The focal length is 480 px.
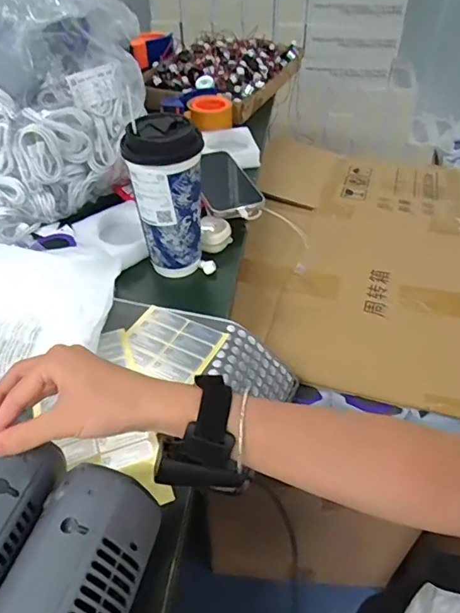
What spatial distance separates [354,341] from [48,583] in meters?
0.477

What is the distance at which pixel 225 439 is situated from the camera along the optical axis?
0.332 metres

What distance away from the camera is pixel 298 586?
102.1 centimetres

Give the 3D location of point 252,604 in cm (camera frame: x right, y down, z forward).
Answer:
(4.6, 62.6, 100.0)

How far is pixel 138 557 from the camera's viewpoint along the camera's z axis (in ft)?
1.081

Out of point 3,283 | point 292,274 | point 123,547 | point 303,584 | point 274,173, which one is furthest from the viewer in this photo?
point 274,173

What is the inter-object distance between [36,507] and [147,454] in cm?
10.3

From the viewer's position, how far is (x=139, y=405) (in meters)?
0.331

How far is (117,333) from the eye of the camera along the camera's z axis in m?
0.534

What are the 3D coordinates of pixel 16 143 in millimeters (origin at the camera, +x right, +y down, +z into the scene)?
(-264, -201, 588)

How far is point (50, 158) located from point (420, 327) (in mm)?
544

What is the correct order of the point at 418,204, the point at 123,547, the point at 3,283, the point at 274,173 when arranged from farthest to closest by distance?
1. the point at 274,173
2. the point at 418,204
3. the point at 3,283
4. the point at 123,547

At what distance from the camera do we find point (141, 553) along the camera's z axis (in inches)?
13.09

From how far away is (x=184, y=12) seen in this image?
5.329 ft

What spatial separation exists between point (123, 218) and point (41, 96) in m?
0.225

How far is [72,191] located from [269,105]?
52.0cm

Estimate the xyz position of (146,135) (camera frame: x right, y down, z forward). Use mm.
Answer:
(-86, -176, 489)

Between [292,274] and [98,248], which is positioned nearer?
[98,248]

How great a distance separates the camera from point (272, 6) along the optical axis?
1559 millimetres

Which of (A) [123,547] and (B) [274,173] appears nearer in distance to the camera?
(A) [123,547]

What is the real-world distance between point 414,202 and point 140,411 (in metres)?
0.754

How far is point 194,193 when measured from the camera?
53.1 centimetres

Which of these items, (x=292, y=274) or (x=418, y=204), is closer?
(x=292, y=274)
